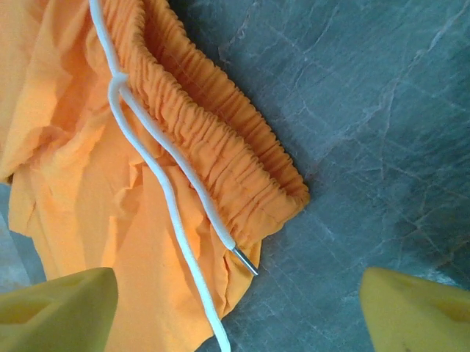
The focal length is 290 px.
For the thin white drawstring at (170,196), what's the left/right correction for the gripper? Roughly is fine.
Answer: Left by 3 centimeters.
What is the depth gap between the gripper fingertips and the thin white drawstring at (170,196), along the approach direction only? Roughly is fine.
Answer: 5 centimeters.
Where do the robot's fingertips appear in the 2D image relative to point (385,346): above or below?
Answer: Above.
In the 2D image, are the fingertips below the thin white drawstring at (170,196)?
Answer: Yes.
